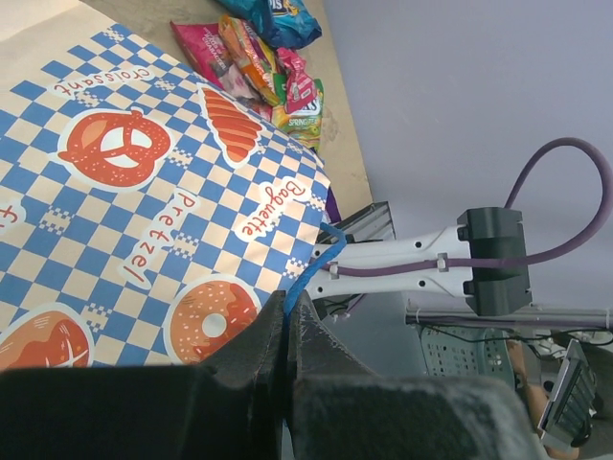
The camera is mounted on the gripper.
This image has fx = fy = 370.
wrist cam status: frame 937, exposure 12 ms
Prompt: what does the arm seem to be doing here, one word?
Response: packing

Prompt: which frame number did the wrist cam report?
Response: frame 937

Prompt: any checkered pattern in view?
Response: yes, blue and white checks

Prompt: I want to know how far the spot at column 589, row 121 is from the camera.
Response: Roughly 651 millimetres.

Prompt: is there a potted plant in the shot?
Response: no, none visible

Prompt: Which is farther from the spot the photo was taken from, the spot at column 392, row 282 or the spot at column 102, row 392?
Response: The spot at column 392, row 282.

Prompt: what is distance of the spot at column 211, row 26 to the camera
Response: Roughly 506 millimetres.

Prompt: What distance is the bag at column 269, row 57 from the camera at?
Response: Roughly 533 millimetres.

